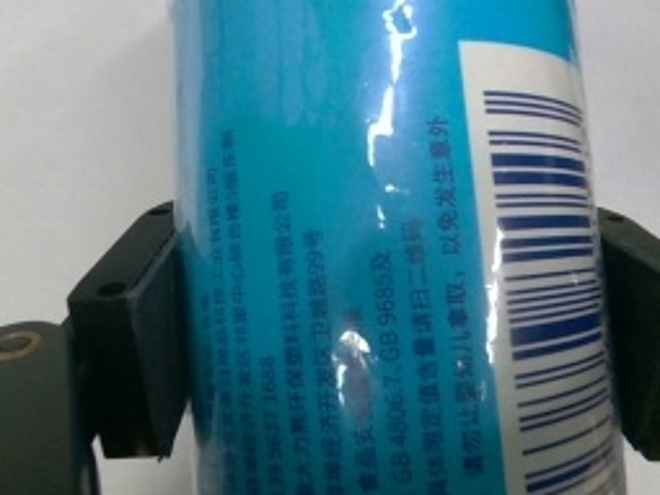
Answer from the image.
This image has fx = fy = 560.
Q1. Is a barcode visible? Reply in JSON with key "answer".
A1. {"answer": "yes"}

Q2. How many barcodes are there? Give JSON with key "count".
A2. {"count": 1}

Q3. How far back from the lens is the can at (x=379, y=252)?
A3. Around 6.7 cm.

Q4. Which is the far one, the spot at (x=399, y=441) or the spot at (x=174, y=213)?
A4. The spot at (x=174, y=213).

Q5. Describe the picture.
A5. A shiny blue cylindrical package with Chinese text and a barcode sits between two black gripper fingers against a pale background.

